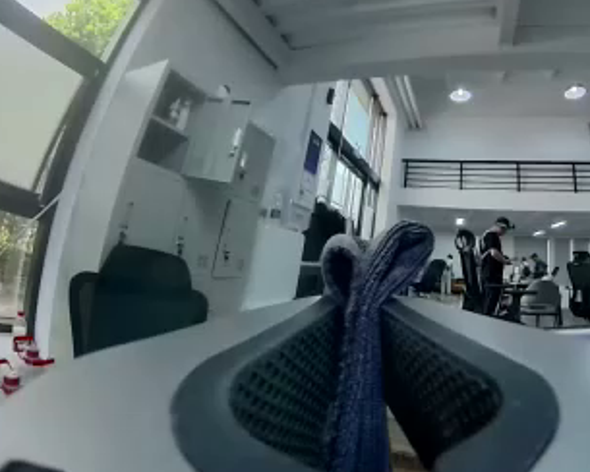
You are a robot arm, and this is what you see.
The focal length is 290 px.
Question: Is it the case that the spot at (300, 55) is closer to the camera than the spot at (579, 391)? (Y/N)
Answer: N

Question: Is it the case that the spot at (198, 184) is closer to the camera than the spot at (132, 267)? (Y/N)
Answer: N

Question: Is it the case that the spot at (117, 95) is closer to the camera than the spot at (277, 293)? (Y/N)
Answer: Y

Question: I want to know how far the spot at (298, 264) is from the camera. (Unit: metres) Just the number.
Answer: 2.35

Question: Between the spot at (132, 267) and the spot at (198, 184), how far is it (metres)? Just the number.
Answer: 0.52

